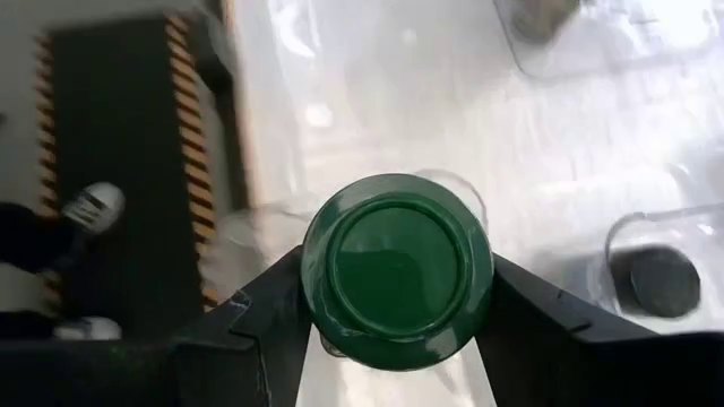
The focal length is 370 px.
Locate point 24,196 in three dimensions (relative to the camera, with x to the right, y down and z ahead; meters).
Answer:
(-1.046, -0.024, 1.145)

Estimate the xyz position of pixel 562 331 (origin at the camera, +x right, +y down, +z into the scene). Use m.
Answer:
(0.035, 0.022, 0.064)

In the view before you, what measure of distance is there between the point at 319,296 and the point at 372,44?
0.338 meters

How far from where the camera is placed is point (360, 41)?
1.216 ft

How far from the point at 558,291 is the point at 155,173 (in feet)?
4.217

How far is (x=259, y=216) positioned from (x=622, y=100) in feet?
1.226

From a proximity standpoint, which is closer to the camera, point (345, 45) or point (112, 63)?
point (345, 45)

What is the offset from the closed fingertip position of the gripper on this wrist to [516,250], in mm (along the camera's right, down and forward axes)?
(130, 23, 223)

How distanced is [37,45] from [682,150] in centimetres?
175.3

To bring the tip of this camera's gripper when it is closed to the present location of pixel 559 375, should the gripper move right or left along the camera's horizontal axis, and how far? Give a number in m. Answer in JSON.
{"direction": "right", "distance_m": 0.025}

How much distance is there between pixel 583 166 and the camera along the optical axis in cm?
35.2

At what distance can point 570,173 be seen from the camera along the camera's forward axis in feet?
1.148

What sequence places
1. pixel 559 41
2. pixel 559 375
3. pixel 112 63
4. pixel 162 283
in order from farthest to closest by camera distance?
1. pixel 112 63
2. pixel 162 283
3. pixel 559 41
4. pixel 559 375

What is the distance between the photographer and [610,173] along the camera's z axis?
35.1 centimetres

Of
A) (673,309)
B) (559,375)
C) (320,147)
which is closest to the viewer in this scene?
(559,375)

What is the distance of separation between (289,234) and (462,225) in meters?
0.253

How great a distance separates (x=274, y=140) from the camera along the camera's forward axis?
1.130 ft

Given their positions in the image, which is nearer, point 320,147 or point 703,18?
point 320,147

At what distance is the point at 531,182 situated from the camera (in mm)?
346

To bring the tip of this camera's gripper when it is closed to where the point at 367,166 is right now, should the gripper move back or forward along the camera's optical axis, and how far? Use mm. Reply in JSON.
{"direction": "forward", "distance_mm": 234}

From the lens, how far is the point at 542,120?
36.0 centimetres

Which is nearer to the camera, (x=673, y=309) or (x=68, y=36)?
(x=673, y=309)

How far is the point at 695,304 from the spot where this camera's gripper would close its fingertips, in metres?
0.219

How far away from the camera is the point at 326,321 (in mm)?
86

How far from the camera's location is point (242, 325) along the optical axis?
0.203 ft

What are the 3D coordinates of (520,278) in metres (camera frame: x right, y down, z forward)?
(0.037, 0.017, 0.084)

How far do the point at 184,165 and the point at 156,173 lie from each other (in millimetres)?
90
